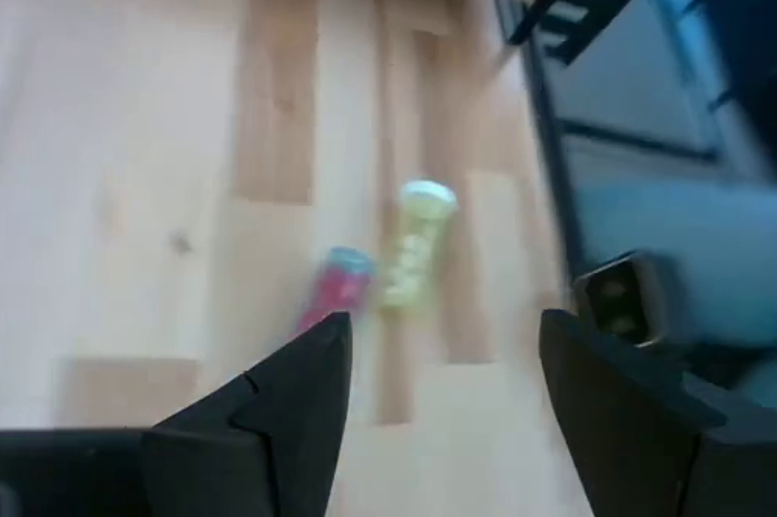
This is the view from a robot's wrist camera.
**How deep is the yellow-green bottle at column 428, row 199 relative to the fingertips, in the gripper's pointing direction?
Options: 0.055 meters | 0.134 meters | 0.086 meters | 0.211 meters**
0.134 meters

